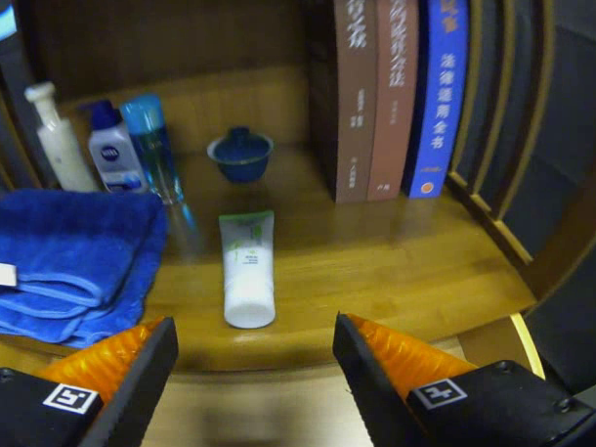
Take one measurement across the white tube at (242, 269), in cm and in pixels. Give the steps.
True size: about 3.7 cm
Opposite edges: (224, 270), (273, 269)
Size in pixels = sqrt((273 - 224)^2 + (270 - 269)^2) = 49 px
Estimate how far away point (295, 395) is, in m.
0.216
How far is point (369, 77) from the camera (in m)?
0.243
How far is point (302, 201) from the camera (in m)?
0.347
